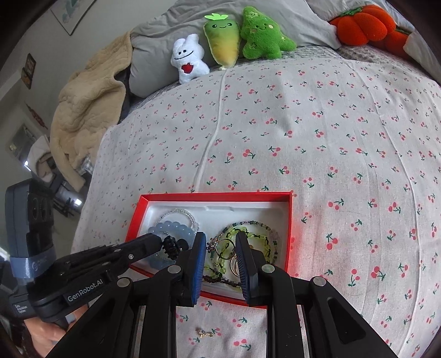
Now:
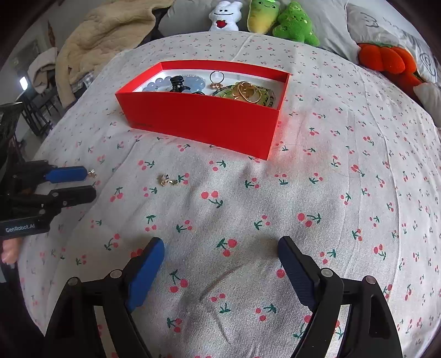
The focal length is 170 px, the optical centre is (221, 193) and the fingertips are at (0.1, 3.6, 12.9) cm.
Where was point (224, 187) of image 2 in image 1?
[250, 335]
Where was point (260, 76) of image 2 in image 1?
[256, 201]
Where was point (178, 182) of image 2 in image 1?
[213, 334]
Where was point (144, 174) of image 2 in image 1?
[183, 326]
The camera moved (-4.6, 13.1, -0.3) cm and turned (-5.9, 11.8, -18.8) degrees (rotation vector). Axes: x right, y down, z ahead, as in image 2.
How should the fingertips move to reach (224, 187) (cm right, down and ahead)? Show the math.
In image 1: (250, 335)
Lens distortion: too large to triangulate
Depth ≈ 13.7 cm
Right of the camera = (x - centre x) * depth / focal length = (224 - 221) * 13.7 / 170 = 0.2 cm
Down from the camera = (y - centre y) * depth / focal length = (187 - 193) * 13.7 / 170 = -0.5 cm
From the fingertips = (right, down, depth) - fingertips = (0.2, -0.5, 13.7) - (0.1, 3.6, 12.9) = (0.1, -4.1, 0.8) cm
Would the fingertips close on that exact spot? no
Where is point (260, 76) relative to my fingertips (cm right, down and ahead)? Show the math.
In image 1: (256, 201)
Lens distortion: too large to triangulate
Depth ≈ 15.8 cm
Right of the camera ≈ 4.5 cm
Down from the camera ≈ -13.5 cm
From the fingertips = (right, down, depth) - fingertips = (4.5, -13.5, 15.8) - (0.1, 3.6, 12.9) = (4.4, -17.1, 2.9) cm
Would the fingertips close on that exact spot? no
